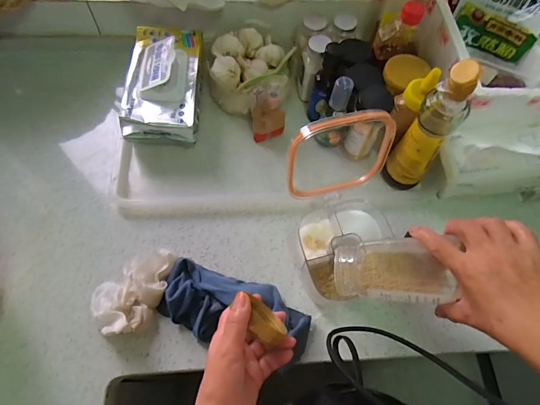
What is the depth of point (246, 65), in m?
0.63
